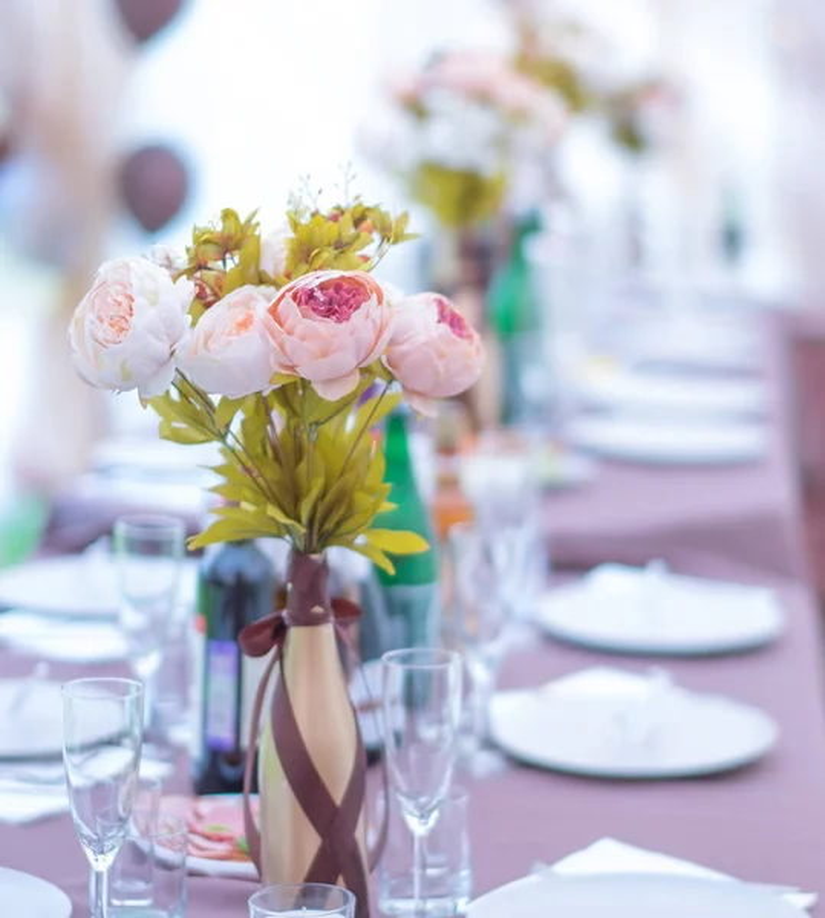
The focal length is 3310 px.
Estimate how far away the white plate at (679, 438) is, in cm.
464.4
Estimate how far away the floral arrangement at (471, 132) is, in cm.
424.0
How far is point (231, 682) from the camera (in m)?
2.45
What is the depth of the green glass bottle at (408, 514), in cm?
264.0
